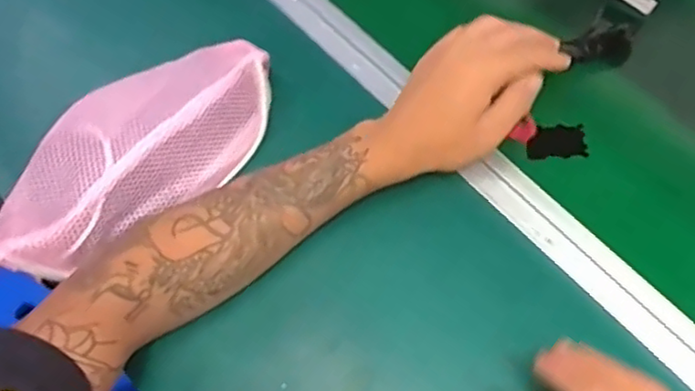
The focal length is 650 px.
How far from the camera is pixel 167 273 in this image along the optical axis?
0.44 metres

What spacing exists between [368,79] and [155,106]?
188mm

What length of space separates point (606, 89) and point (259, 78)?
36.2 centimetres

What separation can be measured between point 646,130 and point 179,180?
0.48m

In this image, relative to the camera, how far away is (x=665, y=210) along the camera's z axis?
0.70 meters

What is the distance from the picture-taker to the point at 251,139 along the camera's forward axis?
56.3 centimetres

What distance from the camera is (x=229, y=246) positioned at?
0.46 metres

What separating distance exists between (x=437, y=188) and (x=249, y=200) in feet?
0.49

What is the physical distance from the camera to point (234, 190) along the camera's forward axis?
482mm

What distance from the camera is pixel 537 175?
0.71 meters

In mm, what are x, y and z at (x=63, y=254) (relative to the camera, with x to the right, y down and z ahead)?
(-206, 43, 481)

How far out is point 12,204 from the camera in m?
0.51

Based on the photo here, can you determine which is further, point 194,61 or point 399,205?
point 194,61

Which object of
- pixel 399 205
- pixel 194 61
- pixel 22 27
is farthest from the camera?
pixel 22 27

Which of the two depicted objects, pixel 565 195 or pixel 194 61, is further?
pixel 565 195

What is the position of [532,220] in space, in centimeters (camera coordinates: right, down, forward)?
(15.0, 2.0, 52.2)

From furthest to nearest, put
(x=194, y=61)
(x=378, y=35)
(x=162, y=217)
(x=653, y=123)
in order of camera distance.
(x=378, y=35) → (x=653, y=123) → (x=194, y=61) → (x=162, y=217)

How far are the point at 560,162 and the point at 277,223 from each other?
0.37 metres

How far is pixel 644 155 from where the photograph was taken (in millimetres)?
693

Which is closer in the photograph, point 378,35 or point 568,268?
point 568,268

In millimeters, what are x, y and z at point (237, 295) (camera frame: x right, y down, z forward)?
(-82, 75, 492)

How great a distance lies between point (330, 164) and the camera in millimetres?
485

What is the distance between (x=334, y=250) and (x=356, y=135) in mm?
91
